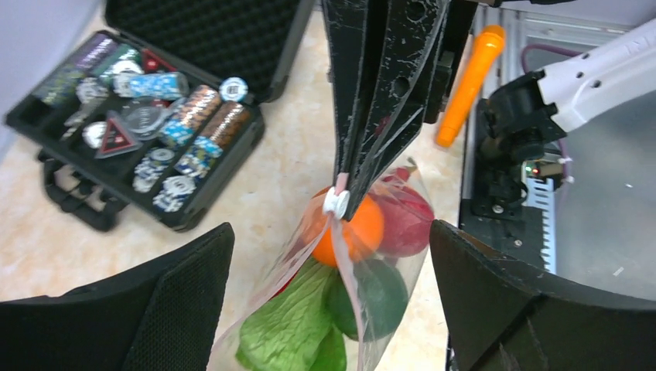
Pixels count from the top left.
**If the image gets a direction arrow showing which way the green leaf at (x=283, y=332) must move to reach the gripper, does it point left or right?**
right

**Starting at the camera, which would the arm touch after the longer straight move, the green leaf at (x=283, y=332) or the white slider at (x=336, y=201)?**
the green leaf

